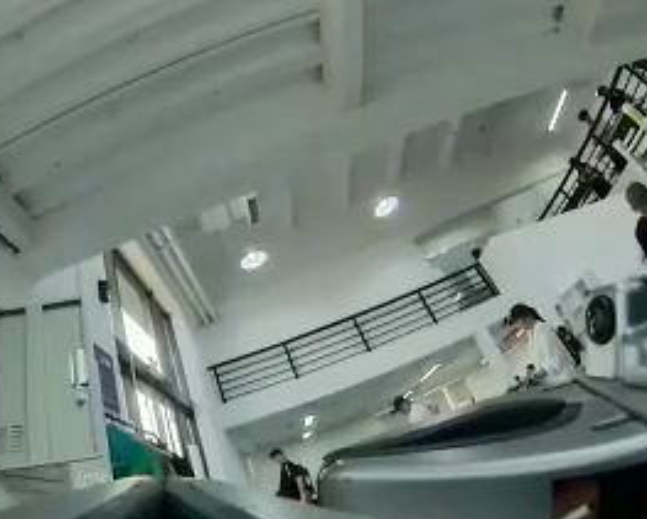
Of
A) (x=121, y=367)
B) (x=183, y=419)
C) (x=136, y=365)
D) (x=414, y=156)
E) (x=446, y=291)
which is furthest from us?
(x=446, y=291)

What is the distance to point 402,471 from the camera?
0.342ft

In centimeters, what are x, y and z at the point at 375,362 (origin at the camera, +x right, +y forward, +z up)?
(101.3, 717.3, -188.9)

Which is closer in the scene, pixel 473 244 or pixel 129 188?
pixel 129 188

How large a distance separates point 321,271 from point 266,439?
11.654ft

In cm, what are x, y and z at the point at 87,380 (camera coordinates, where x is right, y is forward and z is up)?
(-48.5, 65.4, -26.5)

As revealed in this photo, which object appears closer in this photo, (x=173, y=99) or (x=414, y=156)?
(x=173, y=99)

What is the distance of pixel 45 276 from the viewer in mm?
1627

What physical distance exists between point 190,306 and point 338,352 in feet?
9.654

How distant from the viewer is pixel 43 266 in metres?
1.576

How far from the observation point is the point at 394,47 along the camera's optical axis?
6.459 feet

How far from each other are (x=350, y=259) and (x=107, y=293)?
5.951 meters

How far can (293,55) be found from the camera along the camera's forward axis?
1.728m

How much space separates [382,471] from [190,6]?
5.540 ft

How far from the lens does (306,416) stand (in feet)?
23.279

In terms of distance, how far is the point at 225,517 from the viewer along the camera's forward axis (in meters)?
0.069

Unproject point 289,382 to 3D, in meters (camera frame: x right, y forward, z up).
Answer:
(-0.549, 6.851, -2.278)

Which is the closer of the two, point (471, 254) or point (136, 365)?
point (136, 365)

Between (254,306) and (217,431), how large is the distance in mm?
2594

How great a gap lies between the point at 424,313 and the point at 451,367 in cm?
128.6

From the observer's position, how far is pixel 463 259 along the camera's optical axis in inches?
326.21

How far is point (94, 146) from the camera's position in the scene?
1.508m

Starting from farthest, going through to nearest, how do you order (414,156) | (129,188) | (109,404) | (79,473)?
(414,156), (109,404), (129,188), (79,473)
